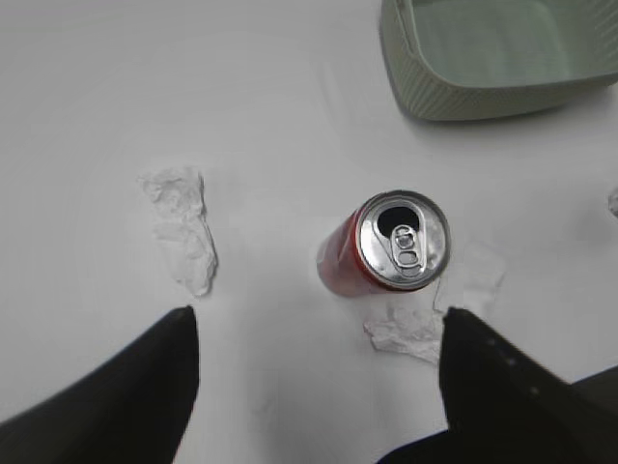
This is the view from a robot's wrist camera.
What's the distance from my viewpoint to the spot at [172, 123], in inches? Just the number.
15.8
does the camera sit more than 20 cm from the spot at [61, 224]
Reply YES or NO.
YES
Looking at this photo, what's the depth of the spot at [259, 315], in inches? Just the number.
14.7
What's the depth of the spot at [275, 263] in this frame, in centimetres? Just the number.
38.4
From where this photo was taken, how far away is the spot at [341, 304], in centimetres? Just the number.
38.3
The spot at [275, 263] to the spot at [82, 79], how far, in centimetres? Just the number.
22.3
